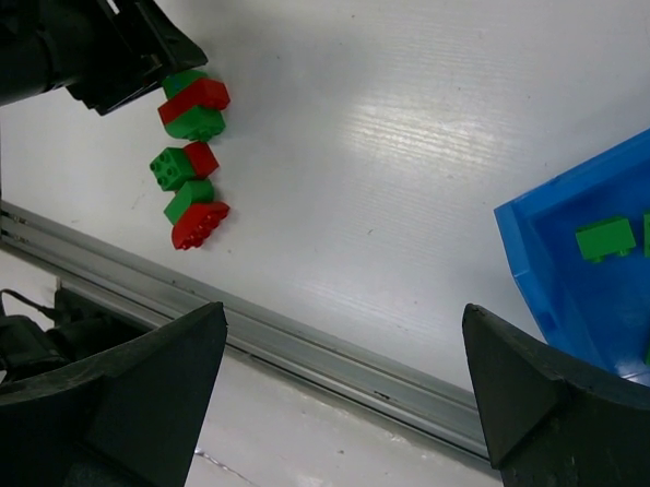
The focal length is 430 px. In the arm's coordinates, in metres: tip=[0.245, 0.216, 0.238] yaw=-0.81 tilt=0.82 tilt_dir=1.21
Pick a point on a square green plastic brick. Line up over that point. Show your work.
Square green plastic brick: at (607, 237)
Going straight down, the gripper lands at: (470, 245)
Gap right in the picture ≈ 0.094 m
Gap up in the picture ≈ 0.014 m
Picture right, in the arm's axes = (cos(yaw), sin(yaw)) = (cos(-0.81), sin(-0.81)) = (0.689, -0.724)
Picture up, in the arm's axes = (-sin(yaw), cos(yaw)) = (0.724, 0.689)
Move = gap right × picture right + gap up × picture up = 0.094 × (0.689, -0.724) + 0.014 × (0.724, 0.689) = (0.075, -0.058) m
Goal = tip + move = (0.245, 0.216) + (0.075, -0.058) = (0.320, 0.158) m
Length of the move = √(0.075² + (-0.058)²) = 0.095 m
Lined up to begin with (within 0.02 m)? 0.095 ≥ 0.02, so no
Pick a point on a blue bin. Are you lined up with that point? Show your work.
Blue bin: at (595, 311)
Going straight down, the gripper lands at: (470, 245)
Gap right in the picture ≈ 0.093 m
Gap up in the picture ≈ -0.044 m
Picture right, in the arm's axes = (cos(yaw), sin(yaw)) = (cos(-0.81), sin(-0.81)) = (0.689, -0.724)
Picture up, in the arm's axes = (-sin(yaw), cos(yaw)) = (0.724, 0.689)
Move = gap right × picture right + gap up × picture up = 0.093 × (0.689, -0.724) + (-0.044) × (0.724, 0.689) = (0.032, -0.098) m
Goal = tip + move = (0.245, 0.216) + (0.032, -0.098) = (0.277, 0.118) m
Length of the move = √(0.032² + (-0.098)²) = 0.103 m
Lined up (within 0.02 m)? 0.103 ≥ 0.02, so no
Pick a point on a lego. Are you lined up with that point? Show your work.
Lego: at (200, 218)
Going straight down, the gripper lands at: (470, 245)
Gap right in the picture ≈ -0.252 m
Gap up in the picture ≈ 0.017 m
Picture right, in the arm's axes = (cos(yaw), sin(yaw)) = (cos(-0.81), sin(-0.81)) = (0.689, -0.724)
Picture up, in the arm's axes = (-sin(yaw), cos(yaw)) = (0.724, 0.689)
Move = gap right × picture right + gap up × picture up = -0.252 × (0.689, -0.724) + 0.017 × (0.724, 0.689) = (-0.161, 0.194) m
Goal = tip + move = (0.245, 0.216) + (-0.161, 0.194) = (0.084, 0.410) m
Length of the move = √((-0.161)² + 0.194²) = 0.252 m
Lined up (within 0.02 m)? 0.252 ≥ 0.02, so no
